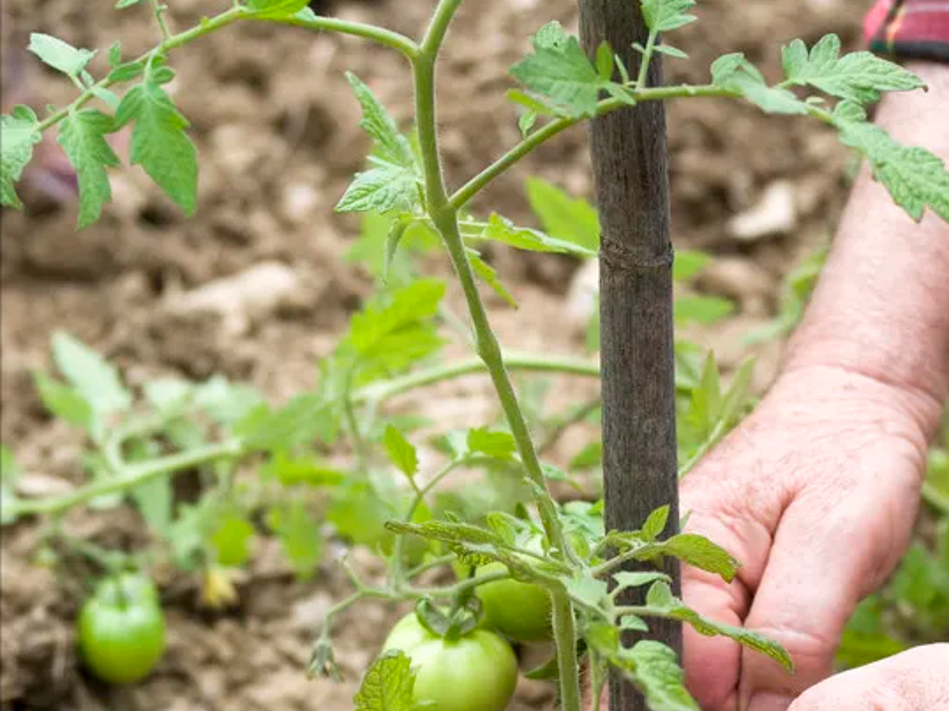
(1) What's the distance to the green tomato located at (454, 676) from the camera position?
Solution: 73.7 cm
